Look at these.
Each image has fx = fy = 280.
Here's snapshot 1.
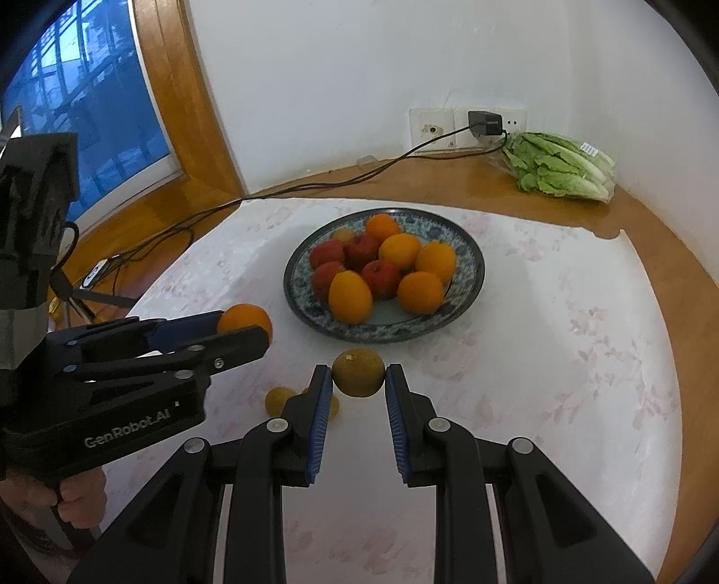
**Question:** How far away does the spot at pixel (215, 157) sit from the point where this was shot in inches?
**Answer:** 15.6 inches

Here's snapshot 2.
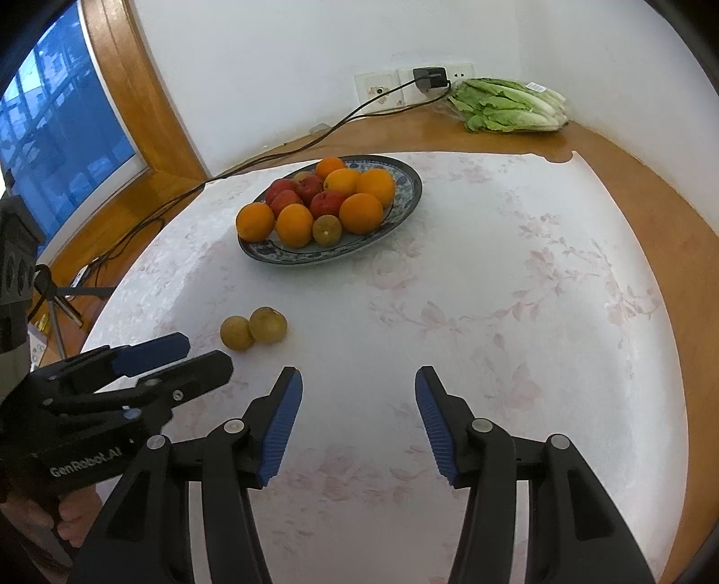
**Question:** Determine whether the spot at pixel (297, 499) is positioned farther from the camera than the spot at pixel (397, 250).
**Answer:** no

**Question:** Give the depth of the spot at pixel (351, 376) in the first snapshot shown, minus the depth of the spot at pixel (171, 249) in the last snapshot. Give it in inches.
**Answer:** -7.3 inches

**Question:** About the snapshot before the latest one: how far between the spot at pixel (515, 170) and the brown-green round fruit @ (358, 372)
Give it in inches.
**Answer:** 15.9 inches

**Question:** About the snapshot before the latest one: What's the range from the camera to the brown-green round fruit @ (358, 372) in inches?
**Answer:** 4.5 inches

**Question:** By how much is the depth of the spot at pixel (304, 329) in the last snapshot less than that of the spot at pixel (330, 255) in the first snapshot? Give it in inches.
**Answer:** 2.0 inches

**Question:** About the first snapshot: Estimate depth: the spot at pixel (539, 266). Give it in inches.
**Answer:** 8.9 inches

